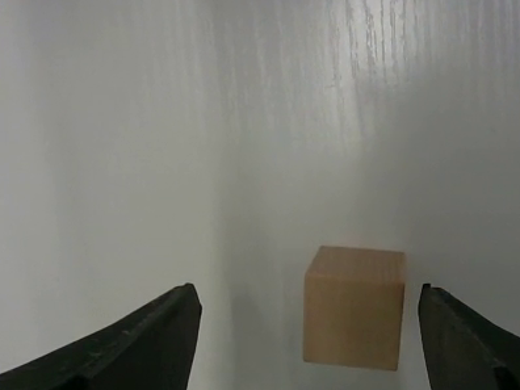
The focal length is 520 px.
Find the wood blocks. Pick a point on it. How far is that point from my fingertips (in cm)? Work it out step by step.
Where the fingertips would meet: at (305, 301), depth: about 14.9 cm
Wood blocks: at (355, 307), depth: about 15.2 cm
Forward = object depth - fingertip depth = 15.2 - 14.9 = 0.3 cm
Right of the fingertips: about 1.4 cm
Down from the fingertips: about 0.2 cm
Distance = sqrt(forward^2 + right^2 + down^2) = sqrt(0.3^2 + 1.4^2 + 0.2^2) = 1.4 cm
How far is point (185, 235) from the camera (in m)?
0.185
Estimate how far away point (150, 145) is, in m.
0.178
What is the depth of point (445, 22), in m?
0.155
